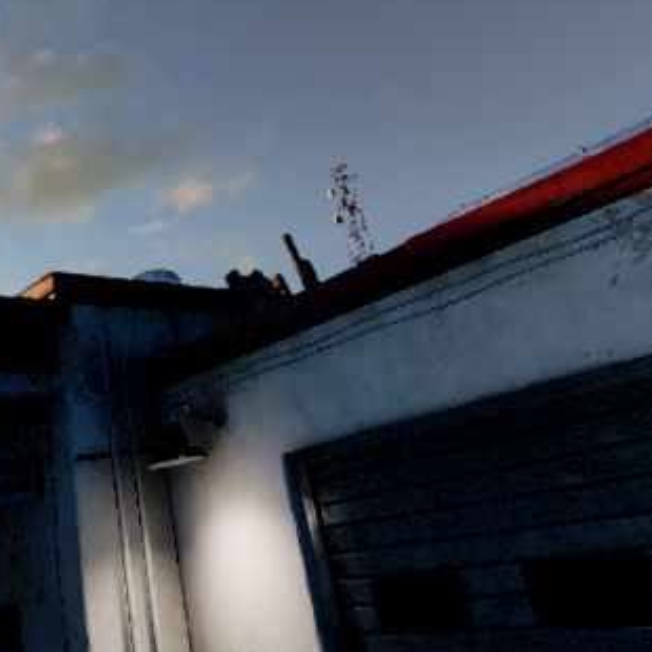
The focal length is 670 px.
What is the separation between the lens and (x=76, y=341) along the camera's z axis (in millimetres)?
5647

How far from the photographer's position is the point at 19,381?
5149 millimetres

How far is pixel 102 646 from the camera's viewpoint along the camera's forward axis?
5140mm

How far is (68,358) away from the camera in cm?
554

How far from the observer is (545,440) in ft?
13.7

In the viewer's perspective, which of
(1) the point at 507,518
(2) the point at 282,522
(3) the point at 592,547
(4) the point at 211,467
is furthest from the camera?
(4) the point at 211,467

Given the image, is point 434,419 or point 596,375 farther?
point 434,419

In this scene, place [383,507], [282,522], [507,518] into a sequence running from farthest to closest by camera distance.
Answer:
[282,522] > [383,507] > [507,518]

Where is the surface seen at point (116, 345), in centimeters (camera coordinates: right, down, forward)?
(-191, 16, 596)

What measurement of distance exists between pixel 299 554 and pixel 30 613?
2.36m

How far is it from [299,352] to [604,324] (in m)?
2.11

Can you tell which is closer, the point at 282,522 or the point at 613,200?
the point at 613,200

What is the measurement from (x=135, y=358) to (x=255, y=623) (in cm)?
228

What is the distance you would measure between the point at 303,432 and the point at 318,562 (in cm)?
90

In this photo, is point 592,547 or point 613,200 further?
point 592,547

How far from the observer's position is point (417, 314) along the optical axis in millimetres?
4461

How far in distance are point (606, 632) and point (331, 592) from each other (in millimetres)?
1768

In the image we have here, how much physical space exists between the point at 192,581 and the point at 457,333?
310cm

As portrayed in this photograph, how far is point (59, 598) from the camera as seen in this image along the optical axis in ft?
17.3

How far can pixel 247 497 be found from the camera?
5.38 m

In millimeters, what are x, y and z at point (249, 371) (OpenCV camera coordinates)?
(-641, 329, 5404)

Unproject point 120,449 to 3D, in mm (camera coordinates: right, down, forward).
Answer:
(-1756, 1006, 5707)

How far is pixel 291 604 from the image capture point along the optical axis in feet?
16.7
